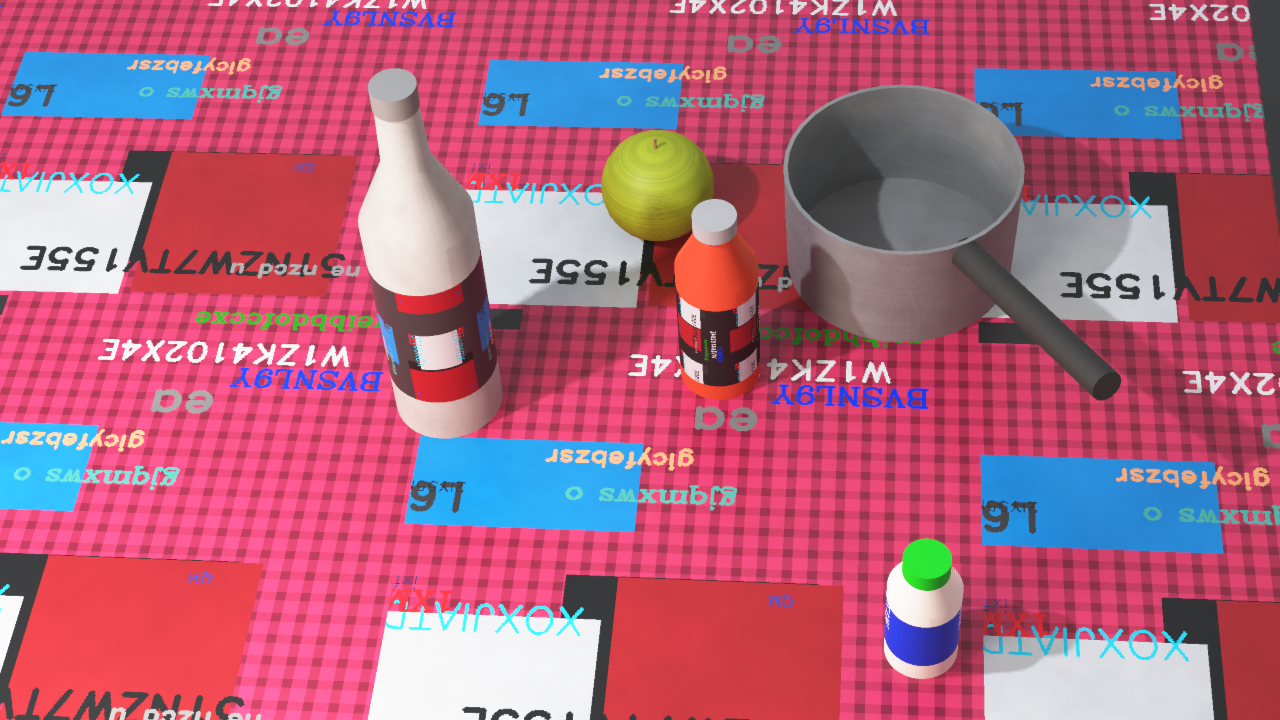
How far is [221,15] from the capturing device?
1.90 metres

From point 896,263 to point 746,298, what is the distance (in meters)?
0.11

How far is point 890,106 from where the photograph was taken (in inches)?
65.95

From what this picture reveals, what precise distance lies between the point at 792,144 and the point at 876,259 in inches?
4.74

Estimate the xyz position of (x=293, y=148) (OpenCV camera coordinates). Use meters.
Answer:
(-0.273, -0.167, 1.791)

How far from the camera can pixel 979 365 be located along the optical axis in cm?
161.0

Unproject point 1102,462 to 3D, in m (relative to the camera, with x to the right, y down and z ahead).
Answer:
(0.316, 0.070, 1.549)

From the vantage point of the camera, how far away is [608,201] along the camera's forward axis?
1.67m

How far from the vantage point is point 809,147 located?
166.3cm

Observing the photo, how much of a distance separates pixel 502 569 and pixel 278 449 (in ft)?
0.64

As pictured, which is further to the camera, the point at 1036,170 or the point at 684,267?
the point at 1036,170

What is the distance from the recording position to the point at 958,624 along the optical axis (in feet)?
4.66

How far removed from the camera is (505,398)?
1.61 metres

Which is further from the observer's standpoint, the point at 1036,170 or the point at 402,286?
the point at 1036,170

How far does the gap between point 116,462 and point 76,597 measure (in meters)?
0.11

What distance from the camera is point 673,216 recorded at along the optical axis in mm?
1658
